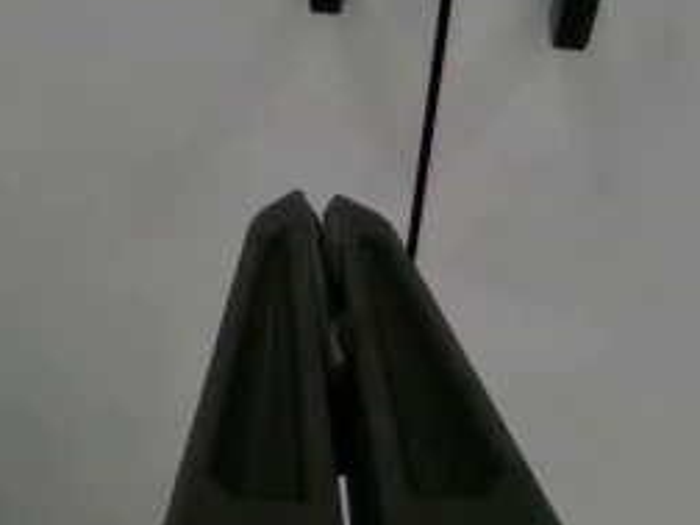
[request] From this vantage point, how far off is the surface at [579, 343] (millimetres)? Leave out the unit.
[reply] 395
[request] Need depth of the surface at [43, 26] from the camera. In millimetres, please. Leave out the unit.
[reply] 327
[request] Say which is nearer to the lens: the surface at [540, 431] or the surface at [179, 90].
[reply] surface at [179, 90]
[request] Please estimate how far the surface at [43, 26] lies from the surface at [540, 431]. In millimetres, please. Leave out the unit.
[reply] 285
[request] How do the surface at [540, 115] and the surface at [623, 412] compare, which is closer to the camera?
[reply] surface at [540, 115]
